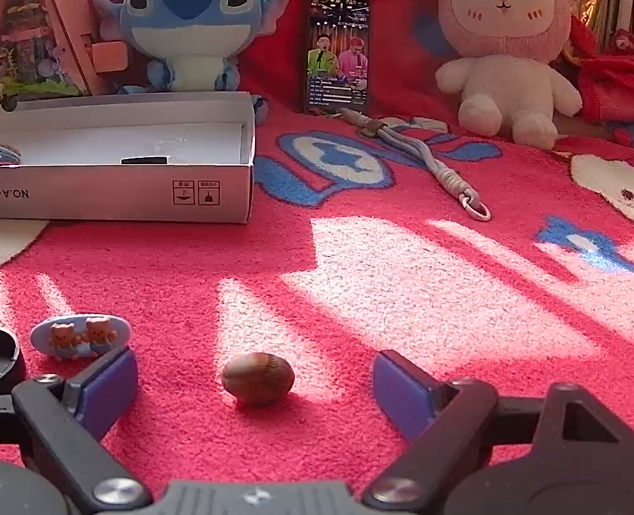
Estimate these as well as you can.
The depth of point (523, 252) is 26.3 centimeters.
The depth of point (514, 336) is 19.1 centimeters.
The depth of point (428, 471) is 6.4 centimeters.
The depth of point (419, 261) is 24.1 centimeters.
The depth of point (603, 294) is 22.7 centimeters.
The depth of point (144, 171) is 24.5 centimeters.
